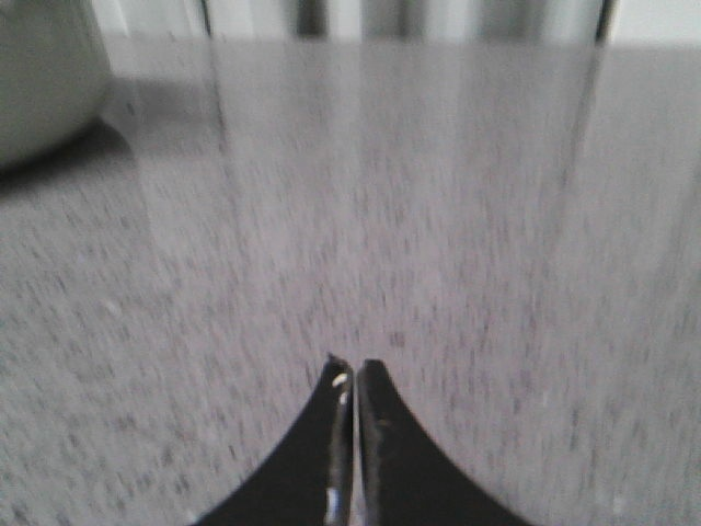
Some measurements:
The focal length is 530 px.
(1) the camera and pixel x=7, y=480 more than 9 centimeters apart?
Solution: Yes
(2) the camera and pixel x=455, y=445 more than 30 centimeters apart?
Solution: No
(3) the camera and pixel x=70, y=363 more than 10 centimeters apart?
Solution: Yes
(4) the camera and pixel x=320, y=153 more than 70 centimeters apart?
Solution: No
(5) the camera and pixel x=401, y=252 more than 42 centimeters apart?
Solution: No
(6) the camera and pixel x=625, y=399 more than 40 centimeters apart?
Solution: No
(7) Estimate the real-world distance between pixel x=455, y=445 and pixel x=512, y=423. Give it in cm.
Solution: About 2.1 centimeters
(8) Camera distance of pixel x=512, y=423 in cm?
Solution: About 17.4 centimeters
